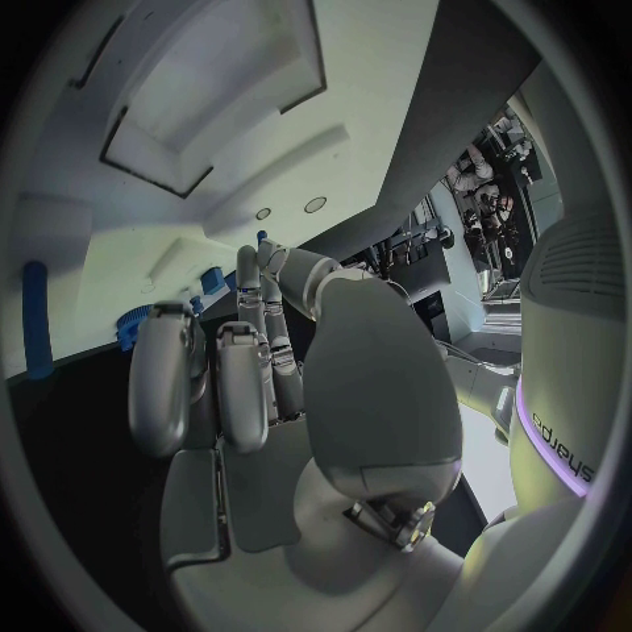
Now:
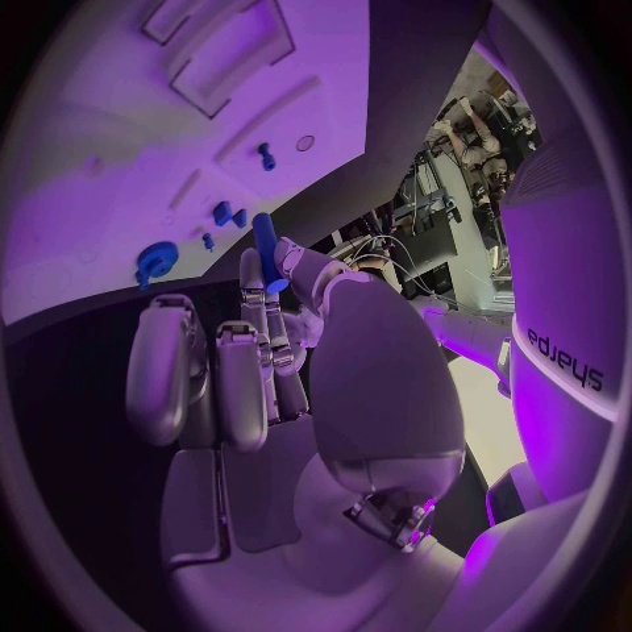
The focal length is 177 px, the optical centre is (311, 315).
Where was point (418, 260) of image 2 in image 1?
[411, 288]
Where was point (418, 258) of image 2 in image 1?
[411, 286]
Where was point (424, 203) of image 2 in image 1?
[419, 232]
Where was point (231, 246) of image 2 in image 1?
[222, 296]
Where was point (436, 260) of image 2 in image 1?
[429, 288]
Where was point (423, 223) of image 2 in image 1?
[417, 251]
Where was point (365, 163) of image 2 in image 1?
[372, 212]
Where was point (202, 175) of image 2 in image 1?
[184, 245]
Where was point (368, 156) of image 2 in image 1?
[377, 206]
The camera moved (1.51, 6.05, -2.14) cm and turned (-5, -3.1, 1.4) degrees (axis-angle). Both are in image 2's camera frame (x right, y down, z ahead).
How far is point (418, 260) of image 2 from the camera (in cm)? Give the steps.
In image 1: (411, 288)
Lens distortion: too large to triangulate
Depth ≈ 127.6 cm
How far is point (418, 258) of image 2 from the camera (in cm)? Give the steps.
In image 1: (411, 286)
Lens distortion: too large to triangulate
Depth ≈ 127.4 cm
